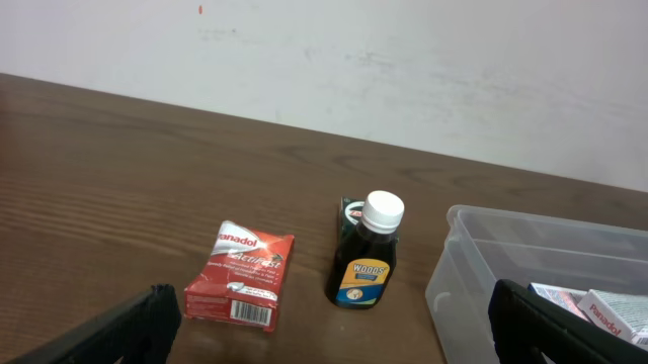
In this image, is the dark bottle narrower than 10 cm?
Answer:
Yep
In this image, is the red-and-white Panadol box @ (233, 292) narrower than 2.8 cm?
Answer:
Nope
